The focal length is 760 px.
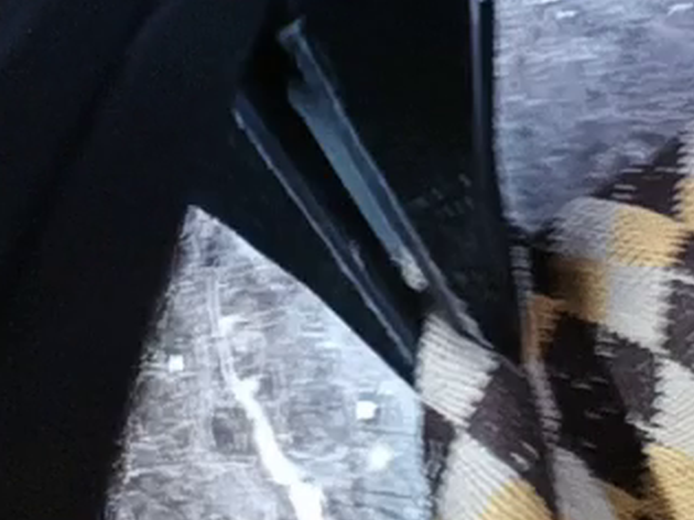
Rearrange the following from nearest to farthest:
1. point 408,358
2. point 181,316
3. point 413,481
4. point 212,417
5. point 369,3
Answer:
point 369,3 → point 408,358 → point 413,481 → point 212,417 → point 181,316

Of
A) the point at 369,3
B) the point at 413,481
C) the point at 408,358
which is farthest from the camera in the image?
the point at 413,481

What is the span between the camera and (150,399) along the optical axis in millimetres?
208

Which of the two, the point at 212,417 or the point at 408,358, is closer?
the point at 408,358

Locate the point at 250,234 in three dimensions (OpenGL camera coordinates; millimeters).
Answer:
(-13, 3, -103)

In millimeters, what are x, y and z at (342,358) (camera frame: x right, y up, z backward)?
(-1, -22, -166)

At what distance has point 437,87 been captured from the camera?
0.085 meters

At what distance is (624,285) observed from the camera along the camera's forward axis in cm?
11.9

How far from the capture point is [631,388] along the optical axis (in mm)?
114

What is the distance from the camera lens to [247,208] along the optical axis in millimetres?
100

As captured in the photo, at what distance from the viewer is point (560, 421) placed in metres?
0.121

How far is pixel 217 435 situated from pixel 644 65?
132 mm

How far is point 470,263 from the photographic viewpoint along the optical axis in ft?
0.337

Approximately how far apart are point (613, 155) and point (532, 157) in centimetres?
1.9

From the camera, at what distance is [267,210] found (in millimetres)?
100

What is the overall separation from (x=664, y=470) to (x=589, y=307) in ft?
0.102

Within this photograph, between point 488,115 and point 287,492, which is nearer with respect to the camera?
point 488,115

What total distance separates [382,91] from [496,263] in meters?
0.032

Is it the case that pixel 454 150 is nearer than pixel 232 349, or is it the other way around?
pixel 454 150

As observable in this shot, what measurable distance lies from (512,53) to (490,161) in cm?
8.3

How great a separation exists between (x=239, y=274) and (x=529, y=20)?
100mm

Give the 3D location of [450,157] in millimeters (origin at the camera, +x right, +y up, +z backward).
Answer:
(13, 13, -92)

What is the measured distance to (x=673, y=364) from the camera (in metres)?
0.108
